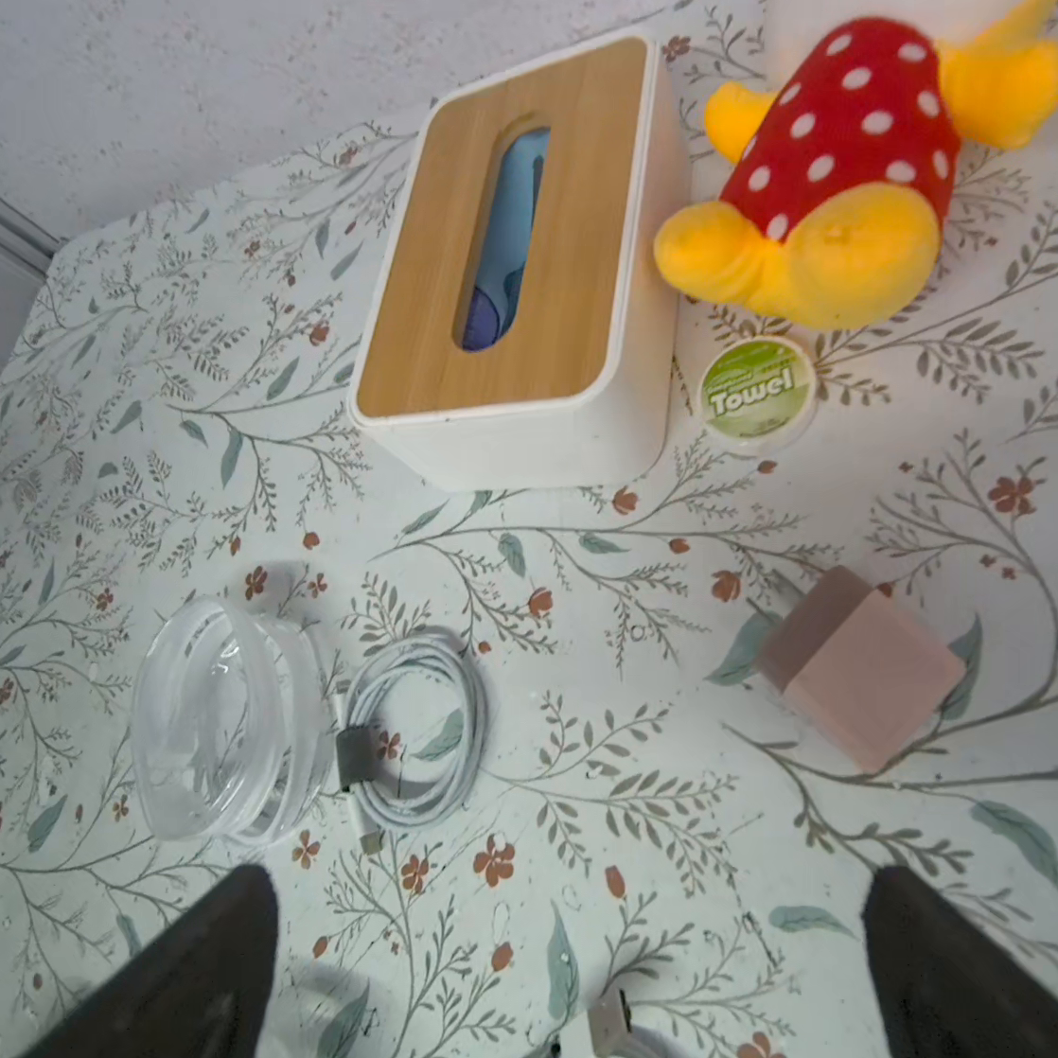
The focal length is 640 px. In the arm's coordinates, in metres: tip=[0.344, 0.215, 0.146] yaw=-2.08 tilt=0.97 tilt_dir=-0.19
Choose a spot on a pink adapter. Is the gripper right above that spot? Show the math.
Pink adapter: at (856, 666)
Where the gripper would land: (749, 883)
Offset right in the picture ≈ 0.043 m
Offset up in the picture ≈ 0.056 m
Picture right, in the arm's axes = (cos(yaw), sin(yaw)) = (cos(-2.08), sin(-2.08)) = (-0.487, -0.873)
Picture up, in the arm's axes = (-sin(yaw), cos(yaw)) = (0.873, -0.487)
Move = offset right * picture right + offset up * picture up = 0.043 * (-0.487, -0.873) + 0.056 * (0.873, -0.487) = (0.028, -0.065) m
Target = tip + move = (0.344, 0.215) + (0.028, -0.065) = (0.372, 0.150) m
Distance to move = sqrt(0.028^2 + (-0.065)^2) = 0.071 m
Lined up (within 0.02 m)? 0.071 >= 0.02, so no
